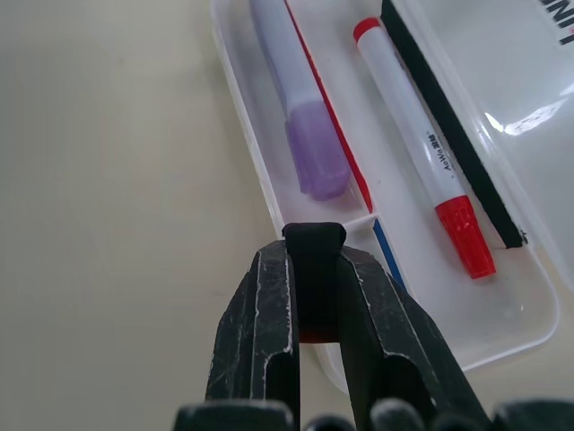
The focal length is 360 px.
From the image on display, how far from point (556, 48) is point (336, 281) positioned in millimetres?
126

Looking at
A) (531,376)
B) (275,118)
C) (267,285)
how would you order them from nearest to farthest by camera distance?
(267,285), (531,376), (275,118)

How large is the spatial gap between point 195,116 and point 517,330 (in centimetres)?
16.1

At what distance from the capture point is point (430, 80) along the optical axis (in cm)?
15.4

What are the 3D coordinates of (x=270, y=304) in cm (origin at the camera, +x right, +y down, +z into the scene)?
(-0.2, 1.7, 6.7)

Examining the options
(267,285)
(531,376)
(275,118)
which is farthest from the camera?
(275,118)

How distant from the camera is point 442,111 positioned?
0.492 feet

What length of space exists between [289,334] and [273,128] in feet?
0.388

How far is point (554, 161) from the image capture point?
0.431ft

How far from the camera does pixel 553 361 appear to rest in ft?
0.420

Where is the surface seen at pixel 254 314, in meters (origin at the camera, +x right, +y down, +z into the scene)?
(-0.005, 0.018, 0.065)

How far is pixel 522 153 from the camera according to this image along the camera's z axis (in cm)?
13.9

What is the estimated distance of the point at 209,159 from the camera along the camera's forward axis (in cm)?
16.0

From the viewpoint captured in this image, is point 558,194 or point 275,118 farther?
point 275,118

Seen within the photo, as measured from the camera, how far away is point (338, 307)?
0.087m

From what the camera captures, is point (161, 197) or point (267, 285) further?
point (161, 197)

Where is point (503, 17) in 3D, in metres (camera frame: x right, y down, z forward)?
(0.090, -0.081, 0.143)

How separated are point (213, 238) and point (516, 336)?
0.122 meters

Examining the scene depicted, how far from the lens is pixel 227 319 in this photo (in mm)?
68

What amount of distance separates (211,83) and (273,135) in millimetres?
43

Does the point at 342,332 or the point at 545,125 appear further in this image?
the point at 545,125

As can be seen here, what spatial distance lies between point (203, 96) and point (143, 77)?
3.3 centimetres

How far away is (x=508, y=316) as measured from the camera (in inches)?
5.20
